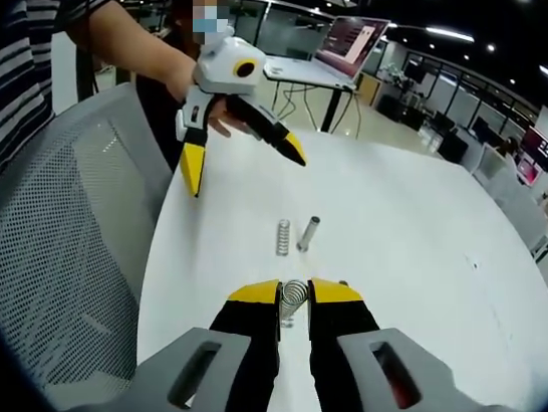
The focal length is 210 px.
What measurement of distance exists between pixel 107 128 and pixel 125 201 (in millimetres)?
99

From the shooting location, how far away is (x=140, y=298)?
20.9cm

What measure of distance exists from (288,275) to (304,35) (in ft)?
18.195

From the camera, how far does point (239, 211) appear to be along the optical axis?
1.011ft

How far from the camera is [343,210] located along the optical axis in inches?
13.95

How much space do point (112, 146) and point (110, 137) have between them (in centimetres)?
1.2

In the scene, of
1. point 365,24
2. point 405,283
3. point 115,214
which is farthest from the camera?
point 365,24

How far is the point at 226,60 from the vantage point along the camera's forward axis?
18.4 centimetres

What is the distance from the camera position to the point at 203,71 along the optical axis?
0.192 metres

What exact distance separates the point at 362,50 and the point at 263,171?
47.2 centimetres

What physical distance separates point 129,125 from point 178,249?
0.187 meters

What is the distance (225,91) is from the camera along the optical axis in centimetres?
22.3

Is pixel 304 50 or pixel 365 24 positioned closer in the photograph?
pixel 365 24

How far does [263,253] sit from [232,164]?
0.195 metres

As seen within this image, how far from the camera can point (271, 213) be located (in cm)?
31.8

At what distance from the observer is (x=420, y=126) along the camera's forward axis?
3.977 metres

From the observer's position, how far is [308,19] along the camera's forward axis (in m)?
3.608

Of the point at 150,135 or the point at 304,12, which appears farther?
the point at 304,12

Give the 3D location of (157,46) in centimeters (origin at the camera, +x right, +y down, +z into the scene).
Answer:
(-16.2, -20.6, 19.2)

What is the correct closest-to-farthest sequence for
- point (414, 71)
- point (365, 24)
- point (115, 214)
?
point (115, 214), point (365, 24), point (414, 71)

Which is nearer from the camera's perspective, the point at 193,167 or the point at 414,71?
the point at 193,167

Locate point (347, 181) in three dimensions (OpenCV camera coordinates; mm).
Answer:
(154, -50, 424)

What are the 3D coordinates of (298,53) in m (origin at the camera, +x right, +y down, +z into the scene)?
(0.544, -3.633, 4.138)
